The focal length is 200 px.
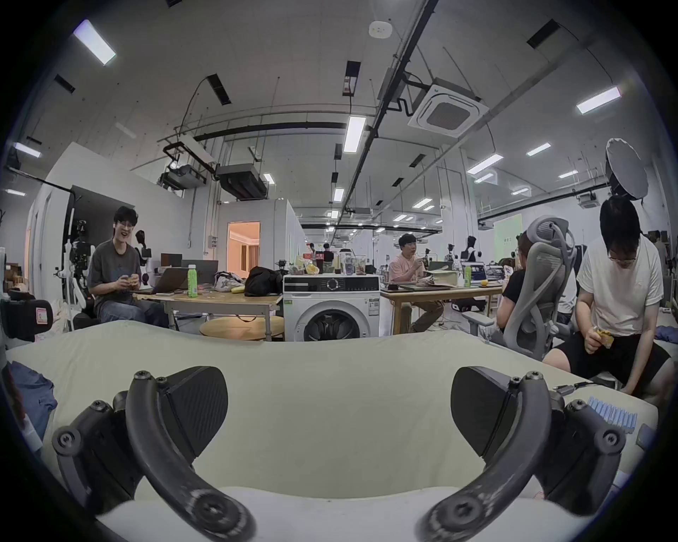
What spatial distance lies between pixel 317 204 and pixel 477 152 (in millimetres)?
6704

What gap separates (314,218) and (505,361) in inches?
324.54

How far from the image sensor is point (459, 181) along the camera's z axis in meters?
5.57

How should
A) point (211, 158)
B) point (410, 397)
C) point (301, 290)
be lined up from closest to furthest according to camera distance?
point (410, 397) → point (301, 290) → point (211, 158)

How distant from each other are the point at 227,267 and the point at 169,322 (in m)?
5.22

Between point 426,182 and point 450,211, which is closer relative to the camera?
point 450,211

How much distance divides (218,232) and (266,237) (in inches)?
63.81

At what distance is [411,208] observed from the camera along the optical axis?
789.8cm

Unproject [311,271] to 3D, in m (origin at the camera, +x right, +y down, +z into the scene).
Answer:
(-0.179, 0.004, 1.325)

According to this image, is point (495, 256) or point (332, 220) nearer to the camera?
point (495, 256)

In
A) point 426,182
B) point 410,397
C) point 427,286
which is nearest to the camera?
point 410,397

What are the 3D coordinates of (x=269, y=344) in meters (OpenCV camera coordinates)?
(-0.302, 0.321, 0.804)

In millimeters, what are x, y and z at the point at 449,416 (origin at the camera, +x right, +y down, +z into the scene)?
(233, 308, 309)

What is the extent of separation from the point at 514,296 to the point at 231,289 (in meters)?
1.57

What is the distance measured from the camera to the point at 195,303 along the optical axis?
87.0cm

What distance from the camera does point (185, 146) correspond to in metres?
2.94

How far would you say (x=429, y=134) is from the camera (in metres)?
4.94

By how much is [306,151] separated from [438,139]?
4.55 m

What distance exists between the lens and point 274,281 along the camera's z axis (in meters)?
1.12

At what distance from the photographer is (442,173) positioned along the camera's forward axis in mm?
5792

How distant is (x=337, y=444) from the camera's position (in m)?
0.27

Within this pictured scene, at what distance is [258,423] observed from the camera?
310 millimetres

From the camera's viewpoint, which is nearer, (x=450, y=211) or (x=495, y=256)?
(x=495, y=256)
